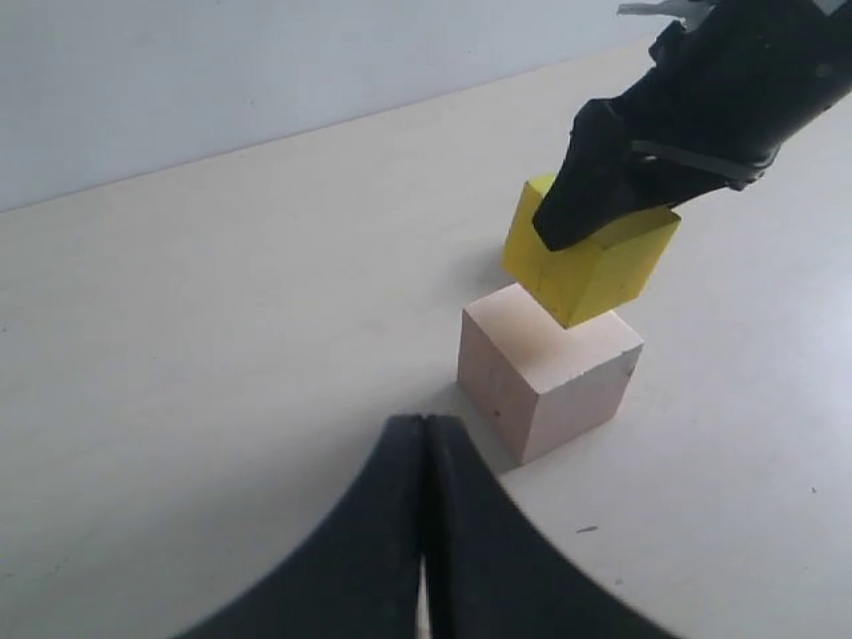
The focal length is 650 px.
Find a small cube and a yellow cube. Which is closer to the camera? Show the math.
Small cube: pixel (546, 382), depth ≈ 37.1 cm
Yellow cube: pixel (581, 280), depth ≈ 32.7 cm
Comparison: 32.7 < 37.1
Answer: yellow cube
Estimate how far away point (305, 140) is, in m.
0.676
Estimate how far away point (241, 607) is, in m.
0.062
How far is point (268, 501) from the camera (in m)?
0.402
